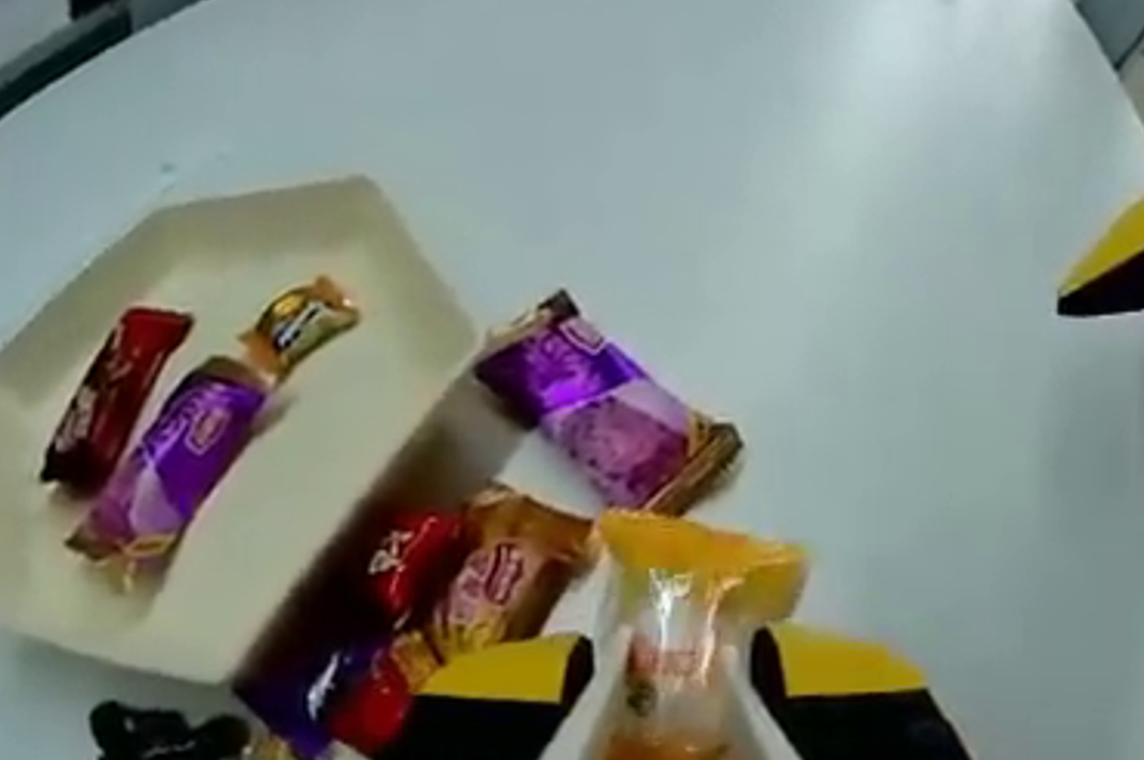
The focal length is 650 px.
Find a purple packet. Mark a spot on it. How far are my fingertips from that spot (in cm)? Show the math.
Where the fingertips would meet: at (650, 597), depth ≈ 12.4 cm
Purple packet: at (570, 384), depth ≈ 18.8 cm
Forward = object depth − fingertip depth = 18.8 − 12.4 = 6.4 cm
Right of the fingertips ≈ -2.4 cm
Down from the fingertips ≈ -3.9 cm
Straight-line distance = √(forward² + right² + down²) = √(6.4² + (-2.4)² + (-3.9)²) = 7.9 cm
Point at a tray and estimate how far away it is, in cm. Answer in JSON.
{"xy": [357, 406], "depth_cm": 19.3}
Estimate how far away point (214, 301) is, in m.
0.225
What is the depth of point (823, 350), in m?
0.227
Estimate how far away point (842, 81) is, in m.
0.410
